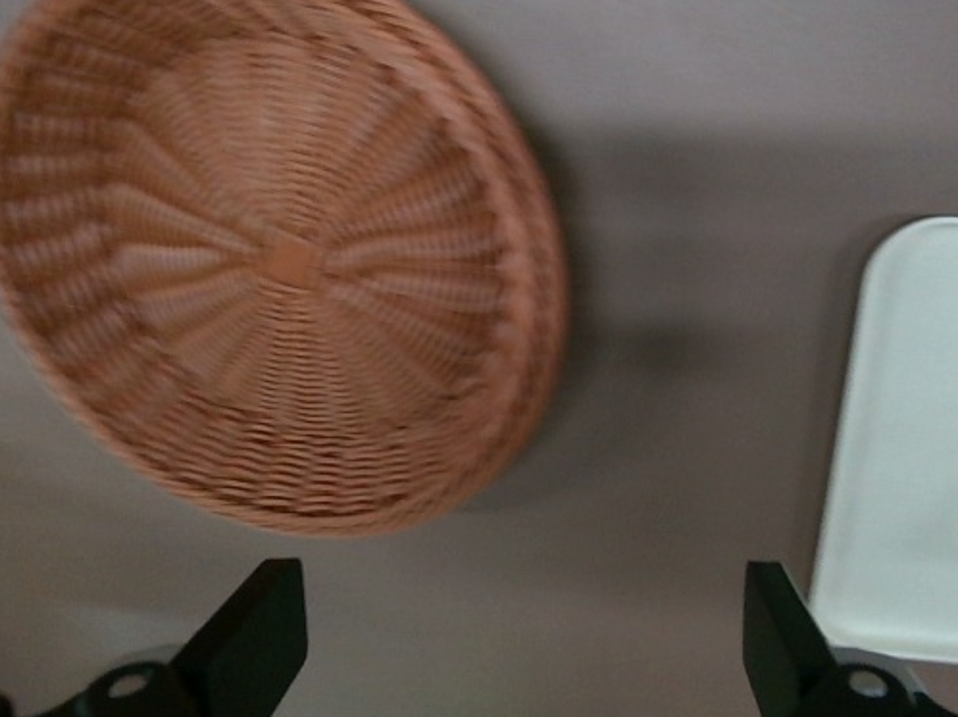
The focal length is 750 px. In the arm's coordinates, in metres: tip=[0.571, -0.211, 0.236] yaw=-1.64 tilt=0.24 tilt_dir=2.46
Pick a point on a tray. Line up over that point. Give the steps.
Tray: pixel (947, 437)
Going straight down, the gripper lands at: (622, 272)
Error right in the picture ≈ 0.172 m
Error up in the picture ≈ -0.086 m
Picture right, in the arm's axes = (cos(yaw), sin(yaw)) = (cos(-1.64), sin(-1.64)) = (-0.069, -0.998)
Picture up, in the arm's axes = (-sin(yaw), cos(yaw)) = (0.998, -0.069)
Move = error right × picture right + error up × picture up = 0.172 × (-0.069, -0.998) + (-0.086) × (0.998, -0.069) = (-0.098, -0.166) m
Target = tip + move = (0.571, -0.211) + (-0.098, -0.166) = (0.473, -0.377) m
Distance to move = √((-0.098)² + (-0.166)²) = 0.193 m
Lined up already (within 0.02 m)? 0.193 ≥ 0.02, so no
